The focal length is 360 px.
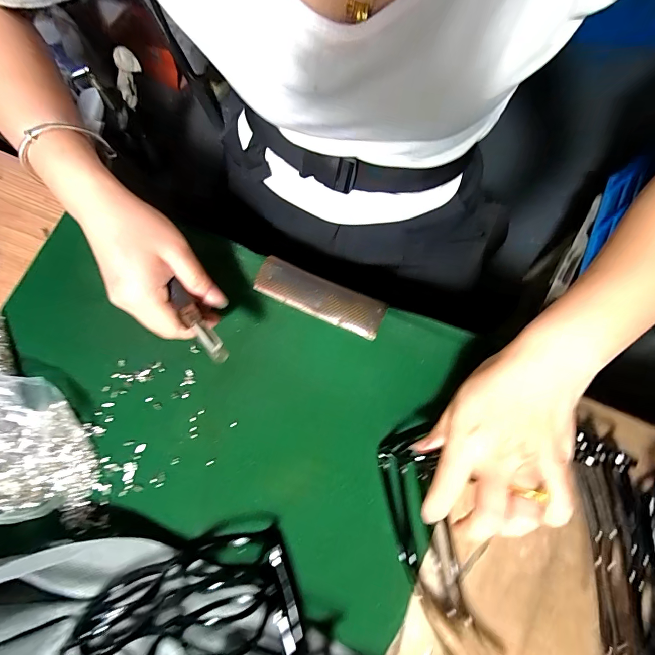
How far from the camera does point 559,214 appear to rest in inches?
44.61

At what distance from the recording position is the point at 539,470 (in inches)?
8.62

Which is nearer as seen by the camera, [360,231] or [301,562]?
[301,562]

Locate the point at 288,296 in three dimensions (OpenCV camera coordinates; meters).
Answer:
(-0.035, -0.028, 0.323)

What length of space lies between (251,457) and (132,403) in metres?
0.11

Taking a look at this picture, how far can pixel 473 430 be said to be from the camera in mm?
231

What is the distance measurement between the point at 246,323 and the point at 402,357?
14.1cm

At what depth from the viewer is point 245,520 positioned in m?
0.29

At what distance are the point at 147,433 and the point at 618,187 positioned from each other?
1006 millimetres

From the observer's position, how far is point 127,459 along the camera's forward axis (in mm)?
298

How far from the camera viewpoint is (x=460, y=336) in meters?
0.31

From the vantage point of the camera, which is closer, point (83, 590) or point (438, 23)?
point (438, 23)

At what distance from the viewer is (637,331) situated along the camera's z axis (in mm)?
222

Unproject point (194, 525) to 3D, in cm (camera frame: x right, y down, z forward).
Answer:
(-10.6, 15.8, 28.7)

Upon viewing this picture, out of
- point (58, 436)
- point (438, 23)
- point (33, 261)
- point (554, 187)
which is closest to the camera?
point (438, 23)

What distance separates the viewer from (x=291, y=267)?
33.0 centimetres

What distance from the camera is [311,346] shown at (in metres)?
0.32

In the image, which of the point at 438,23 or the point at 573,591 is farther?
the point at 573,591

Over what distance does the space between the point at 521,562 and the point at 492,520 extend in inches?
4.39

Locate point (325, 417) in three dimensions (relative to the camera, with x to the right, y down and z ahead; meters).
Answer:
(-0.002, 0.076, 0.303)

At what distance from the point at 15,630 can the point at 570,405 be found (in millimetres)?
394

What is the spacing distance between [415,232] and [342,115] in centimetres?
20.2

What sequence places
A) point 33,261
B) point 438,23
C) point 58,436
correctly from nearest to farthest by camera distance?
point 438,23
point 58,436
point 33,261
